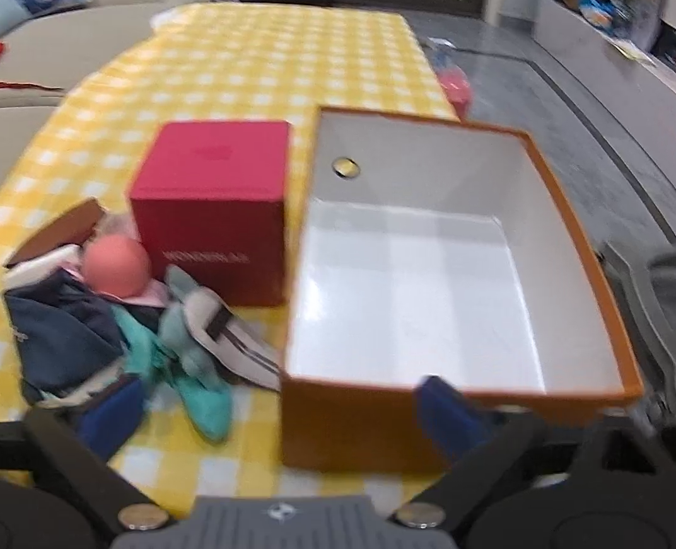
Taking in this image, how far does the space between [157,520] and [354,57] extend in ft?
2.847

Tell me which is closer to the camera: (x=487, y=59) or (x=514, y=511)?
(x=514, y=511)

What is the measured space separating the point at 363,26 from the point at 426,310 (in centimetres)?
80.7

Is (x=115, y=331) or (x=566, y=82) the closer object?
(x=115, y=331)

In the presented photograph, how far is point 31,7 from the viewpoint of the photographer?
42.48 inches

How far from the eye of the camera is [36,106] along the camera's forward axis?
67.1 centimetres

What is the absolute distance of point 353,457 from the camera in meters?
0.275

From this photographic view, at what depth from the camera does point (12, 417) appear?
285mm

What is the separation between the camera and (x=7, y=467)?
7.1cm

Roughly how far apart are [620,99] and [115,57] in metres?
1.886

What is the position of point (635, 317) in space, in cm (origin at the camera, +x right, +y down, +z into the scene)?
(64.3, 9.2, 86.7)

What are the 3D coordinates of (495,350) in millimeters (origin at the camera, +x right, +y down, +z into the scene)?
(132, 62, 377)

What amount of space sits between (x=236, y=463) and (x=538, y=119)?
1.699 metres

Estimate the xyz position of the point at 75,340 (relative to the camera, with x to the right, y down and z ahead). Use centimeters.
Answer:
(-17.6, 4.6, 28.3)

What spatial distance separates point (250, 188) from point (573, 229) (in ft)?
0.795

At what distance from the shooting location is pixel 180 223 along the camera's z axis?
32.3 centimetres

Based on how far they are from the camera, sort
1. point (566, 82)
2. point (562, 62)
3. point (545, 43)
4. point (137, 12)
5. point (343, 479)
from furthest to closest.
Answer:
point (545, 43), point (562, 62), point (566, 82), point (137, 12), point (343, 479)

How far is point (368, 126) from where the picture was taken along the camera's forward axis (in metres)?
0.425

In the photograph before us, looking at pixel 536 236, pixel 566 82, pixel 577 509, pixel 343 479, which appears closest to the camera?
pixel 577 509

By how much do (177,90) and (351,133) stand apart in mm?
394

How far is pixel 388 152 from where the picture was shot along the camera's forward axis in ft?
1.459

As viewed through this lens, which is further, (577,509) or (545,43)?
(545,43)

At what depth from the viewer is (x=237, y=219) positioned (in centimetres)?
32.2
